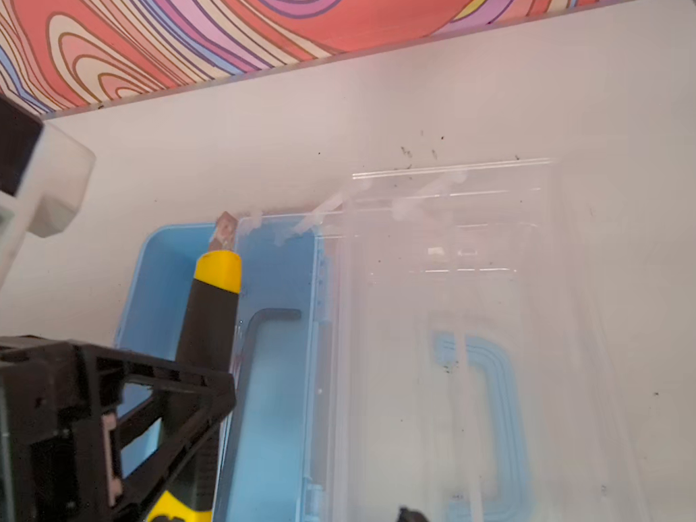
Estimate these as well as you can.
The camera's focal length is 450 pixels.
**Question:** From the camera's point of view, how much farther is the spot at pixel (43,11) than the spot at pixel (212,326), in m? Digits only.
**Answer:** 0.31

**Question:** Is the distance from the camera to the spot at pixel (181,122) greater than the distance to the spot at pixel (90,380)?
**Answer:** Yes.

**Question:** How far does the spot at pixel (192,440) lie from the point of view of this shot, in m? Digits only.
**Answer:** 0.17

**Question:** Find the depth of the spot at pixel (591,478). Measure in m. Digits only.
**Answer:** 0.32

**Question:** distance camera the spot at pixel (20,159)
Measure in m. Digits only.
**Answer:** 0.14

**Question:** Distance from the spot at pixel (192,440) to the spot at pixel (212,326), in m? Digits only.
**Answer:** 0.05

